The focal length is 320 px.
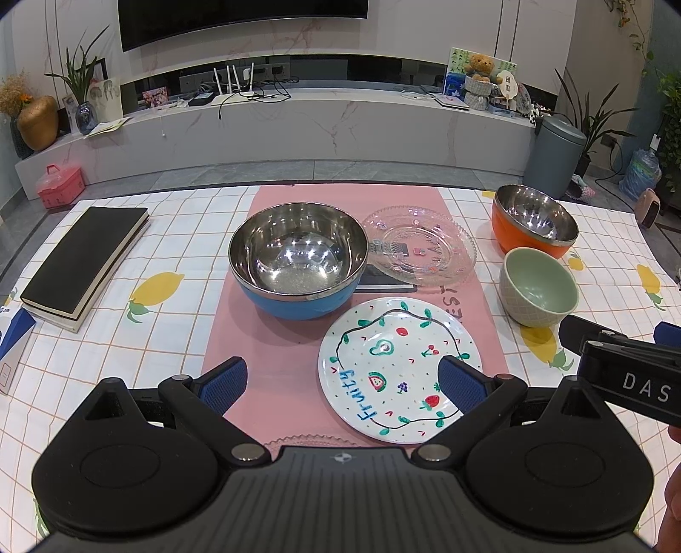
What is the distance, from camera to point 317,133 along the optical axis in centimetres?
134.4

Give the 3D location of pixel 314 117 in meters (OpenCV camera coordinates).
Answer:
(-0.122, -0.750, 1.289)

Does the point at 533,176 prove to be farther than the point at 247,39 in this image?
Yes

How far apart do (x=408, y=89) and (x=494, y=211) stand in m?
1.47

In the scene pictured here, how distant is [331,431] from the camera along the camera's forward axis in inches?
9.42

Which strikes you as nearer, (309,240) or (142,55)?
(309,240)

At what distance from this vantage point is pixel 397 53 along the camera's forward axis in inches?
49.88

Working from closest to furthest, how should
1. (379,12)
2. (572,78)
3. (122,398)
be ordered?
(122,398) → (379,12) → (572,78)

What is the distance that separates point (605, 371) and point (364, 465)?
0.348 feet

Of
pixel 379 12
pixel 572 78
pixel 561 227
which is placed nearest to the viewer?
pixel 561 227

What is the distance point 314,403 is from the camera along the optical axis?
25.8 centimetres

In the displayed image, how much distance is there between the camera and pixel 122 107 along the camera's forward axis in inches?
51.55

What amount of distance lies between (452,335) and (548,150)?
4.781ft

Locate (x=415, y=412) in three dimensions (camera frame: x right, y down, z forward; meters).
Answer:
(0.062, 0.109, 0.248)

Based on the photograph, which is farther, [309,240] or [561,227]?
[561,227]

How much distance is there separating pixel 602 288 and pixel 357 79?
1.56 m

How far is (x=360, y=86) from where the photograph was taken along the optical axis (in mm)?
1454

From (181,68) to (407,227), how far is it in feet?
5.32

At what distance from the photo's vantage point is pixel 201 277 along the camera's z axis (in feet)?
1.15

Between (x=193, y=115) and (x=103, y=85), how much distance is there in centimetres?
74.7

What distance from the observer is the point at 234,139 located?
4.355 ft

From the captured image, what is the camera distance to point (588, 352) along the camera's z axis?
96 millimetres

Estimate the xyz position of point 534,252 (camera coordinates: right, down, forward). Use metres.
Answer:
(0.227, -0.037, 0.324)
